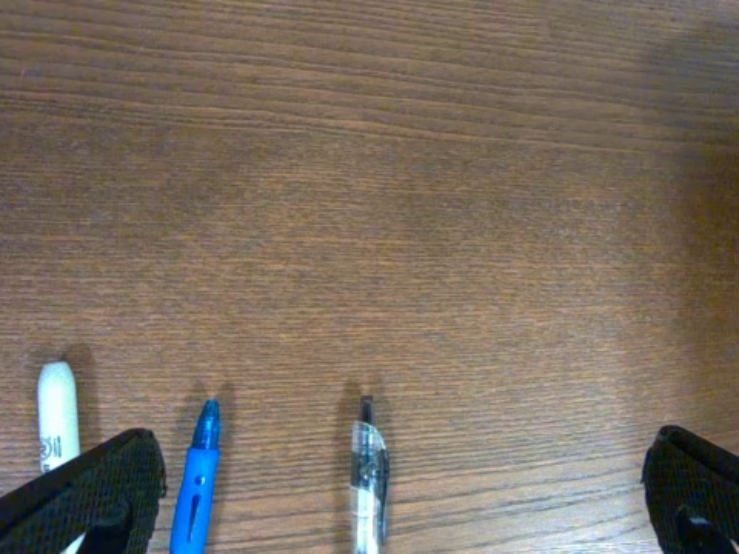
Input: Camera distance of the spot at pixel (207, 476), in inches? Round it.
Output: 7in
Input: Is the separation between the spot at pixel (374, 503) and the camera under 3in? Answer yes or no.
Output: no
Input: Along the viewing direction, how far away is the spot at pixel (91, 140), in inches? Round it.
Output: 8in
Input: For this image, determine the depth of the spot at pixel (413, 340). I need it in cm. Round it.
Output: 20cm
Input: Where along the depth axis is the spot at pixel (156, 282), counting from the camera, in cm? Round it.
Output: 19cm
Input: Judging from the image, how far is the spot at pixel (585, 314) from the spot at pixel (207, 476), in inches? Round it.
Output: 6in
